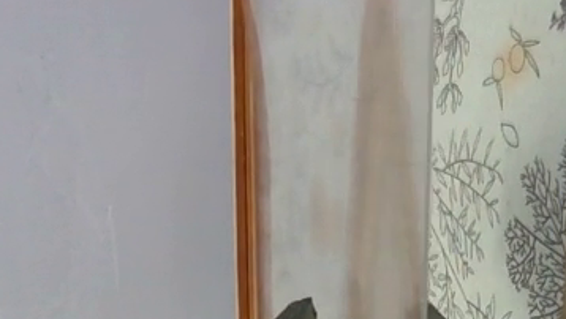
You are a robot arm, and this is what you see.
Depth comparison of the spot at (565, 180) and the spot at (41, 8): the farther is the spot at (41, 8).
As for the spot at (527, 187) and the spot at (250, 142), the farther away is the spot at (250, 142).
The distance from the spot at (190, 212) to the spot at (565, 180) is 52.0cm.
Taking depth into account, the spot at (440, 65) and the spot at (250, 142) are 34.7cm apart.
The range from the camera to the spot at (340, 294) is 30.5cm.
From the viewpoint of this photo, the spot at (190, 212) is 63.5cm away.
